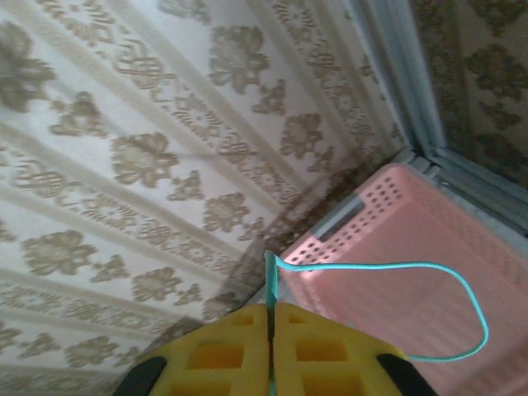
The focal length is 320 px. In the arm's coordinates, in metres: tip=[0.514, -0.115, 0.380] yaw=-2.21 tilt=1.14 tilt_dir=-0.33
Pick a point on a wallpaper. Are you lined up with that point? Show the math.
Wallpaper: pixel (180, 135)
Spot straight below the gripper: (454, 388)
Error right in the picture ≈ -0.152 m
Error up in the picture ≈ 0.223 m
Picture right, in the arm's axes = (cos(yaw), sin(yaw)) = (cos(-2.21), sin(-2.21)) = (-0.597, -0.803)
Picture up, in the arm's axes = (-sin(yaw), cos(yaw)) = (0.803, -0.597)
Move = error right · picture right + error up · picture up = -0.152 · (-0.597, -0.803) + 0.223 · (0.803, -0.597) = (0.270, -0.011) m
Goal = tip + move = (0.514, -0.115) + (0.270, -0.011) = (0.784, -0.126) m
Distance to move = √(0.270² + (-0.011)²) = 0.270 m
Lined up (within 0.02 m)? 0.270 ≥ 0.02, so no
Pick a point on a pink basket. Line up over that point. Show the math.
Pink basket: pixel (418, 309)
Spot straight below the gripper: (454, 388)
Error right in the picture ≈ -0.013 m
Error up in the picture ≈ 0.083 m
Picture right, in the arm's axes = (cos(yaw), sin(yaw)) = (cos(-2.21), sin(-2.21)) = (-0.597, -0.803)
Picture up, in the arm's axes = (-sin(yaw), cos(yaw)) = (0.803, -0.597)
Move = error right · picture right + error up · picture up = -0.013 · (-0.597, -0.803) + 0.083 · (0.803, -0.597) = (0.074, -0.039) m
Goal = tip + move = (0.514, -0.115) + (0.074, -0.039) = (0.588, -0.154) m
Distance to move = √(0.074² + (-0.039)²) = 0.084 m
Lined up already (within 0.02 m)? 0.084 ≥ 0.02, so no
